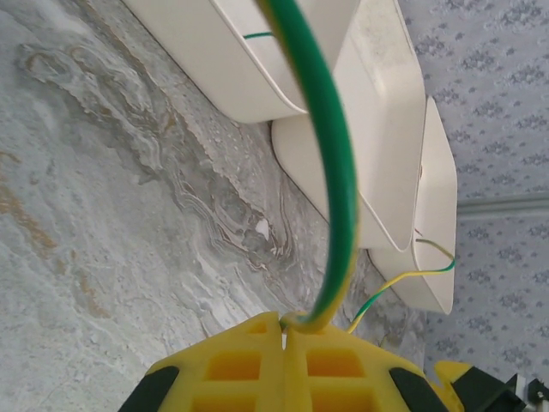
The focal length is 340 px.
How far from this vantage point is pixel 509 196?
0.830 metres

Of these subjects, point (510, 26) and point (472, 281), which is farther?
point (472, 281)

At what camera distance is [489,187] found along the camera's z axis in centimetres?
82.7

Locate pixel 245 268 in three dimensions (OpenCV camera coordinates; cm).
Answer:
(-3.0, 5.7, 30.9)

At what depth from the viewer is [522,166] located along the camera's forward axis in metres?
0.745

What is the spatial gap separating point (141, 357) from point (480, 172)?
0.827 m

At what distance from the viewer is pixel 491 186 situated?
0.825 m

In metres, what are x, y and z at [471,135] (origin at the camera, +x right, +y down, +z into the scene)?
(0.409, -0.151, 0.708)

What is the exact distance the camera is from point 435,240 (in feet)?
2.306

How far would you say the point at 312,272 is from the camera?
1.303ft

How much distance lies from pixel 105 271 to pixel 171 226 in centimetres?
5.7

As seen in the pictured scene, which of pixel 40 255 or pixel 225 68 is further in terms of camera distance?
pixel 225 68

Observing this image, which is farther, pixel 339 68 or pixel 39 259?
pixel 339 68

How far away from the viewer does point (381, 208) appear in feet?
1.659

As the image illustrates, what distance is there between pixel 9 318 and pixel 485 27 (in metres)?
0.676

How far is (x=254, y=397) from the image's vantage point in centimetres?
5.6

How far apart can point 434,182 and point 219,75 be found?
67.2cm
